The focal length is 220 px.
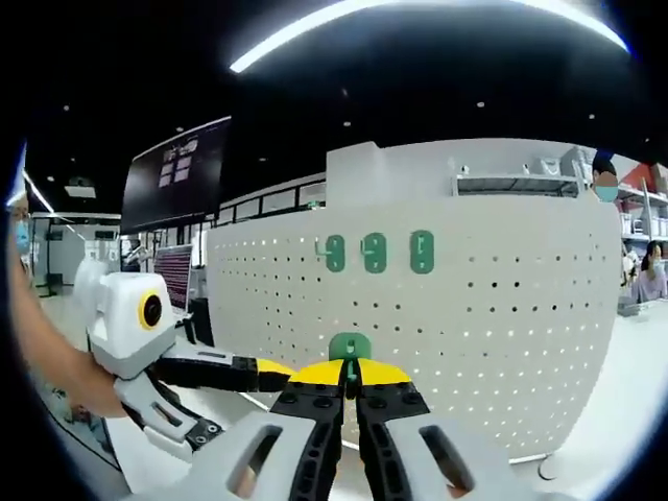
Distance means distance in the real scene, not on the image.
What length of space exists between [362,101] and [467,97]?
121.8 centimetres

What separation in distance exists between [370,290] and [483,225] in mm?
143

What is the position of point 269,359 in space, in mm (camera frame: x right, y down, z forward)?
(-131, 175, 331)

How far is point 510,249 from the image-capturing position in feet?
0.578

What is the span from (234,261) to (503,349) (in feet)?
1.399

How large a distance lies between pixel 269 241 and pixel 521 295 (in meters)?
0.334

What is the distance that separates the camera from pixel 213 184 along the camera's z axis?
1.751ft

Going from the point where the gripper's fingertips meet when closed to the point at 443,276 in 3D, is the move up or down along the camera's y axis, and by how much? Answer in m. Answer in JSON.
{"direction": "up", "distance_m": 0.036}

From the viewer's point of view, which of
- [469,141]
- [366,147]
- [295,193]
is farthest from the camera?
[295,193]

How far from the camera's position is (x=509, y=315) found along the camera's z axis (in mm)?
176

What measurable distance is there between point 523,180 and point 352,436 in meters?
2.487

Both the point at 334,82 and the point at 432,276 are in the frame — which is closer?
the point at 432,276

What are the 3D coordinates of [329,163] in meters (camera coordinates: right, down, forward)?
(-0.254, -1.360, 3.012)

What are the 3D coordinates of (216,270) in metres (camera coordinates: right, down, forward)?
(-0.268, 0.029, 0.399)

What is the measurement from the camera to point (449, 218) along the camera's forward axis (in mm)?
205

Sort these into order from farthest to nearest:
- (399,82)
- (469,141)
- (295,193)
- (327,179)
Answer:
(295,193) > (327,179) > (469,141) > (399,82)

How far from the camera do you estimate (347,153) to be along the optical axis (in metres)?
2.895

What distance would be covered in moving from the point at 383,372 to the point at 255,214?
4.981 m

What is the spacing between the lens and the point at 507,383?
0.170 m

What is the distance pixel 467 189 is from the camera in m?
2.065

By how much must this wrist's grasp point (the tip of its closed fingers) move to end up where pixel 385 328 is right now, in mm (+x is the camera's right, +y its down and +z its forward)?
(33, 26, 111)

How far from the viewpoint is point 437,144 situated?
2.425 metres

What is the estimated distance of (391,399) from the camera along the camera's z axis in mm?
66

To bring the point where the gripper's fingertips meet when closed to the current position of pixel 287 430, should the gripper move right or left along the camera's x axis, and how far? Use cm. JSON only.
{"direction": "left", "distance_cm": 2.8}

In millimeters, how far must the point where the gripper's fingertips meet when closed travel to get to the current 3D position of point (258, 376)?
101

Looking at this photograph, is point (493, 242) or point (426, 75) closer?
point (493, 242)

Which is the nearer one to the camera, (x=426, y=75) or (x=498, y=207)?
(x=498, y=207)
